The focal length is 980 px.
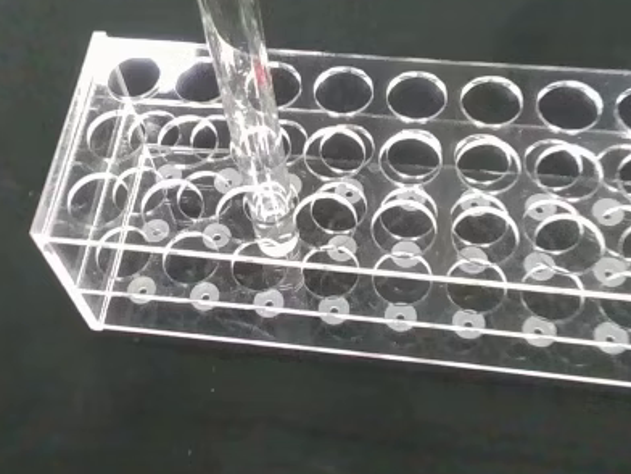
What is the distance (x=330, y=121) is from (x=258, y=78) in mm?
48

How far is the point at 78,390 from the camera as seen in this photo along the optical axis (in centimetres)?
35.2

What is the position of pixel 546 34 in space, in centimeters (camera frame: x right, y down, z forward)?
(9.7, -8.5, 41.6)

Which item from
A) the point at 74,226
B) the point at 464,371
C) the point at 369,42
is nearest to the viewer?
the point at 74,226

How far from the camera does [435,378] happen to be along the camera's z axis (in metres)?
0.347

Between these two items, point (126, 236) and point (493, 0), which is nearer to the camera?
point (126, 236)

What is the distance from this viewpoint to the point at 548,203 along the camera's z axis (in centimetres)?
31.8

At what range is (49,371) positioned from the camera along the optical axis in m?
0.357

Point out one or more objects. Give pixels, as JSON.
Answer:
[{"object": "clear glass test tube", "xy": [240, 87]}, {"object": "clear rack", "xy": [435, 232]}]

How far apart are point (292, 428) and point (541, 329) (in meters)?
0.093

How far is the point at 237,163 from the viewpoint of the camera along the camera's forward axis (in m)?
0.315

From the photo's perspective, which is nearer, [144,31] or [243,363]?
[243,363]

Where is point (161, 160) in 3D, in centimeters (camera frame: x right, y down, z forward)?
(-5.3, -2.7, 33.8)

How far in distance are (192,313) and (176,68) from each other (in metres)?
0.090

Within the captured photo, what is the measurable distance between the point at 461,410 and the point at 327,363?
0.048m

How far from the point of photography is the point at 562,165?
322mm

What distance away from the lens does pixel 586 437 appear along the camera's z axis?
1.097ft

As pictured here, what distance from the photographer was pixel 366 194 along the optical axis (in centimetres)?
32.3
